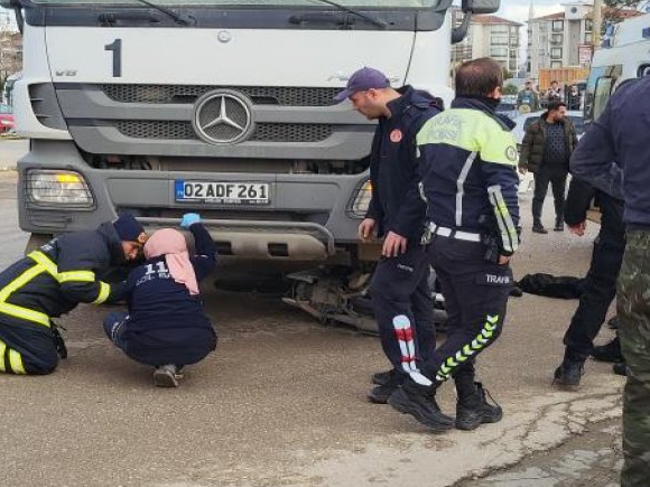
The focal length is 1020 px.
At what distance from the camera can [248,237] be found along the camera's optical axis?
621 cm

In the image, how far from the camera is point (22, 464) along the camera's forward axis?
455 cm

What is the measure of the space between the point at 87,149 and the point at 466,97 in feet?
7.91

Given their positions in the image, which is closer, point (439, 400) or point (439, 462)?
point (439, 462)

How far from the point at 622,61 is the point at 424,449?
7.23m

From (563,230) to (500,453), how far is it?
28.4 feet

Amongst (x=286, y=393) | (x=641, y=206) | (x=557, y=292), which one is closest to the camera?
(x=641, y=206)

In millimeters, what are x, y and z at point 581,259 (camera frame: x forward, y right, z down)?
(10926, 2701, 164)

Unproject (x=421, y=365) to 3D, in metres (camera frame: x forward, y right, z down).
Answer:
(5.29, 0.50, 0.63)

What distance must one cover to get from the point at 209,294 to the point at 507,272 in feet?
13.2

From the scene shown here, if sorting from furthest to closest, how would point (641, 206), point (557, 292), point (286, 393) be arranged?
point (557, 292)
point (286, 393)
point (641, 206)

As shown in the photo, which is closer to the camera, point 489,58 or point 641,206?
point 641,206

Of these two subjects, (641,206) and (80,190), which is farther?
(80,190)

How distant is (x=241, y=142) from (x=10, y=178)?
1684 centimetres

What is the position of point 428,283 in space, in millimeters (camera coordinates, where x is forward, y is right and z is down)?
(5848, 587, 228)

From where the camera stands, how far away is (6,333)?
591 cm

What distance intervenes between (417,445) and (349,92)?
73.7 inches

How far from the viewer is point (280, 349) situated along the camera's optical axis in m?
6.76

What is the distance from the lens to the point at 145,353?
5723 mm

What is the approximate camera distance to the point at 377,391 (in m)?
5.60

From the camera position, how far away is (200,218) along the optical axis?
20.3 ft

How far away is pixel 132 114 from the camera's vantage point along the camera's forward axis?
6.19 meters

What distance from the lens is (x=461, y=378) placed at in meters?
5.20
